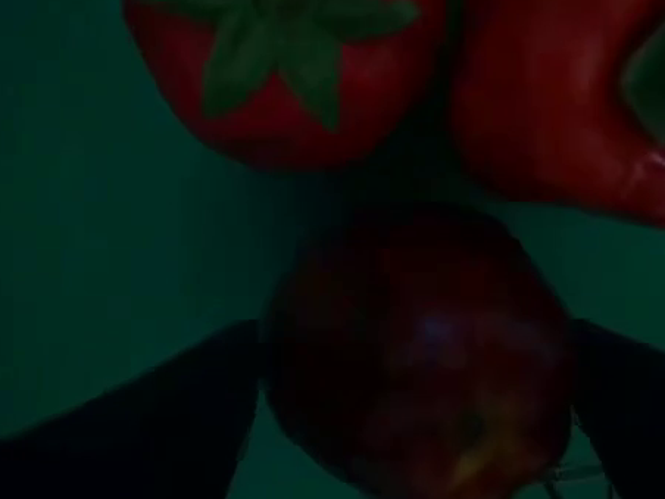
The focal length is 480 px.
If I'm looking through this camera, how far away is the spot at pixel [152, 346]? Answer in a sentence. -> The distance from the camera to the spot at pixel [152, 346] is 173 mm.
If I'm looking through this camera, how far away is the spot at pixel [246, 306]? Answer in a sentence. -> The distance from the camera to the spot at pixel [246, 306] is 170 mm.
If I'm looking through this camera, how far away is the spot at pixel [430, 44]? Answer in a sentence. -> The distance from the camera to the spot at pixel [430, 44] is 97 mm.
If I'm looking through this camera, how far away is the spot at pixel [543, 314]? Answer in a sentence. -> The distance from the camera to the spot at pixel [543, 314] is 87 mm.
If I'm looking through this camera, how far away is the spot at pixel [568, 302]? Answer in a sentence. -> The distance from the camera to the spot at pixel [568, 302] is 169 mm.
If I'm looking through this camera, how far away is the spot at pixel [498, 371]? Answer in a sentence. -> The distance from the camera to the spot at pixel [498, 371] is 81 mm.
